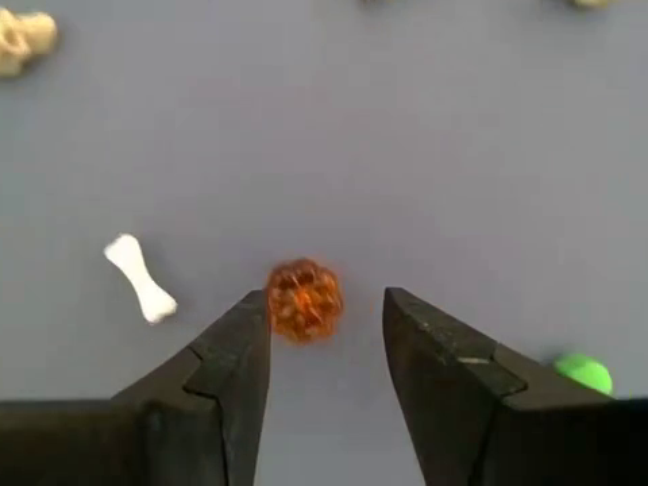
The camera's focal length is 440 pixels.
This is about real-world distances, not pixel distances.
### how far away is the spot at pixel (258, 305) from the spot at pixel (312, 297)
roughly 1.2 in

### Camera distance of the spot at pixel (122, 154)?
roughly 4.7 in

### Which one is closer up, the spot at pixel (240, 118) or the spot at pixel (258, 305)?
the spot at pixel (258, 305)

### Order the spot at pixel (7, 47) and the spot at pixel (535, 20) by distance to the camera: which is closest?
the spot at pixel (7, 47)

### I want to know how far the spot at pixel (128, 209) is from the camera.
roughly 4.8 in

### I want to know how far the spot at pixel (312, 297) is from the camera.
roughly 4.8 in

